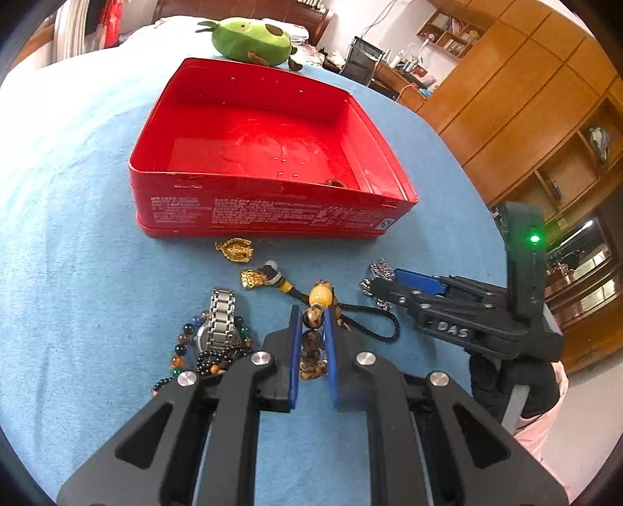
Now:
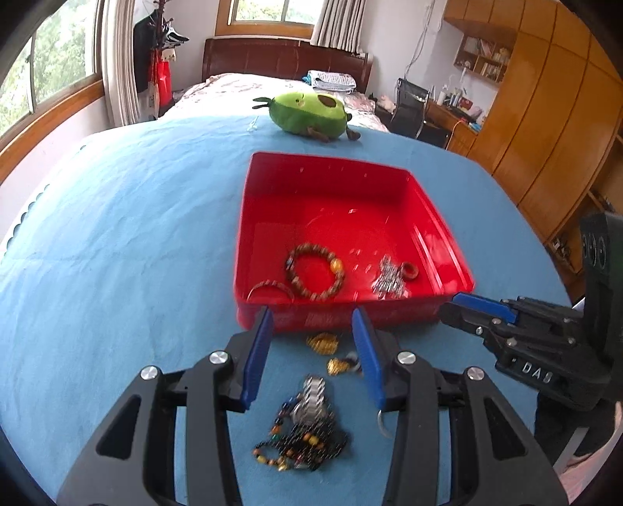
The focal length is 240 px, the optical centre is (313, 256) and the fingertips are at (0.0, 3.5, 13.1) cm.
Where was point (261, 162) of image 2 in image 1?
[190, 66]
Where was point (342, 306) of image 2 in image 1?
[258, 198]
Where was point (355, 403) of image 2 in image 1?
[275, 326]
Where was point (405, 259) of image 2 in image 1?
[338, 173]
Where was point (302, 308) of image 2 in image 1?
[208, 192]
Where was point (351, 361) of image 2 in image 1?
[269, 272]
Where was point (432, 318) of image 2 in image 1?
[365, 236]
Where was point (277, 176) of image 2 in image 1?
[206, 83]
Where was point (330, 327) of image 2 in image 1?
[244, 230]
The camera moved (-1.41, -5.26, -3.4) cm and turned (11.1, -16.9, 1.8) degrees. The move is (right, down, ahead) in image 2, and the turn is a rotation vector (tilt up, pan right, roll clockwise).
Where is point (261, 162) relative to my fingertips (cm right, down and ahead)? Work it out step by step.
Same point in image 1: (190, 66)
Lens distortion: too large to triangulate
Estimated depth ≈ 29.7 cm
Right of the camera ≈ -6.8 cm
Down from the camera ≈ -12.5 cm
Offset = (right, down, depth) - fingertips = (-6.8, -12.5, 29.7) - (0.0, 3.5, 13.1) = (-6.8, -16.0, 16.6) cm
Between the fingers? no
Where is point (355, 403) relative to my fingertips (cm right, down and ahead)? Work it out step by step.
Same point in image 1: (275, 326)
Lens distortion: too large to triangulate
Estimated depth ≈ 18.6 cm
Right of the camera ≈ 3.8 cm
Down from the camera ≈ 13.4 cm
Offset = (right, down, depth) - fingertips = (3.8, 13.4, 18.6) - (0.0, 3.5, 13.1) = (3.8, 9.9, 5.5) cm
Between the fingers? no
